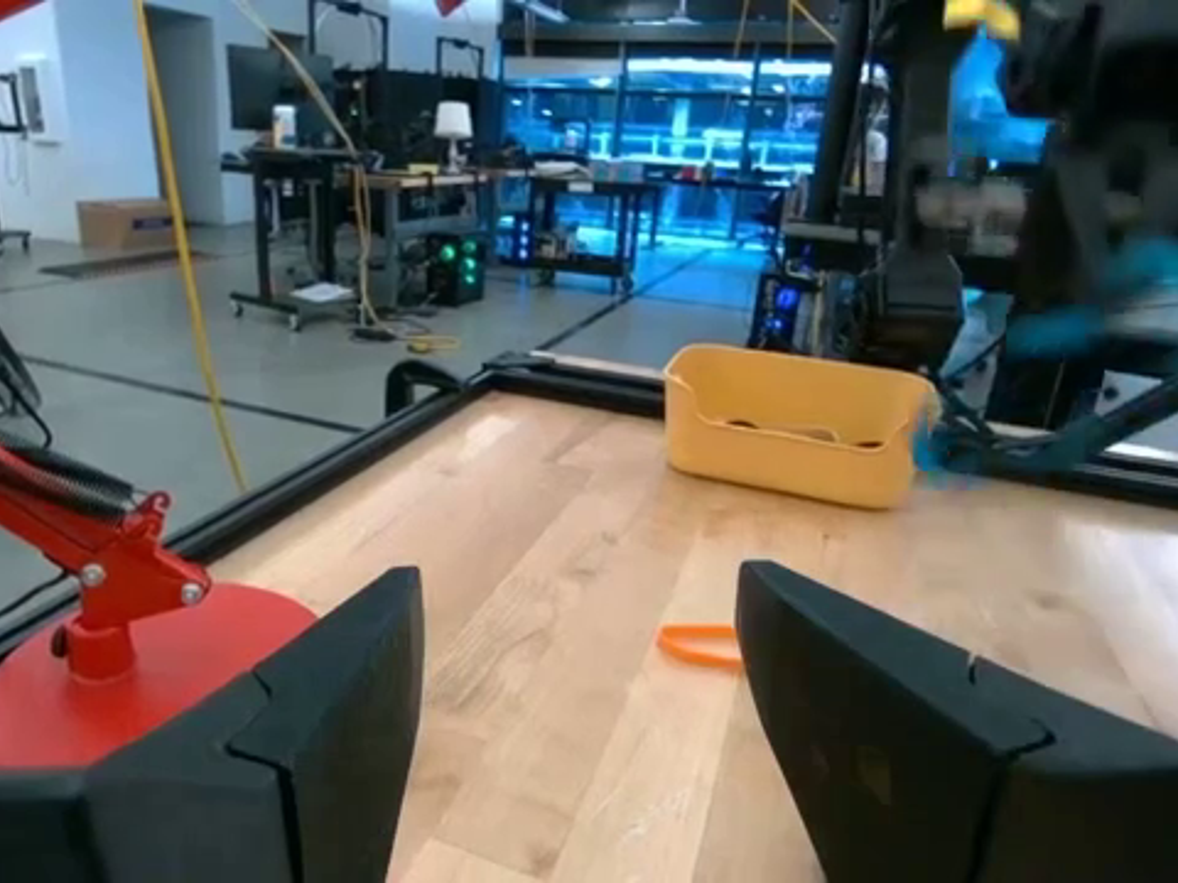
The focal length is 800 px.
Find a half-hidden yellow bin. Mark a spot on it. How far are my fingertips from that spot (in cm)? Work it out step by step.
Where the fingertips would meet: at (576, 588), depth ≈ 11.0 cm
Half-hidden yellow bin: at (754, 396), depth ≈ 70.8 cm
Forward = object depth - fingertip depth = 70.8 - 11.0 = 59.8 cm
Right of the fingertips ≈ 21.5 cm
Down from the fingertips ≈ -6.7 cm
Total distance = sqrt(forward^2 + right^2 + down^2) = sqrt(59.8^2 + 21.5^2 + (-6.7)^2) = 63.9 cm
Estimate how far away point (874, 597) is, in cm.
47.0
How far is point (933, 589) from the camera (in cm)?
48.3
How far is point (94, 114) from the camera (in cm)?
527.8
